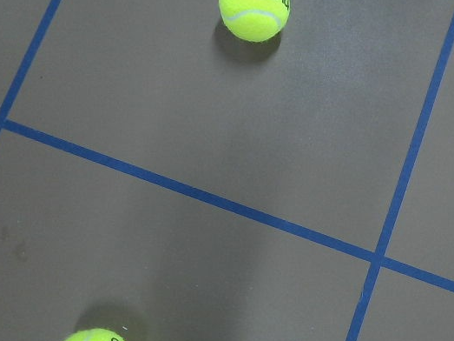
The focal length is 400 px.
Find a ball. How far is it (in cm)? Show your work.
Position in the image: (254, 3)
Opposite edges: (220, 9), (289, 9)
Size in the image = 289 - 220 = 69 px
Physical size ≈ 6.4 cm
Depth = focal length * physical size / size in the image = 400 * 6.4 / 69 = 37.1 cm
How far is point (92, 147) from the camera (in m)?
0.401
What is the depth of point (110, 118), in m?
0.404
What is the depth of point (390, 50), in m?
0.416
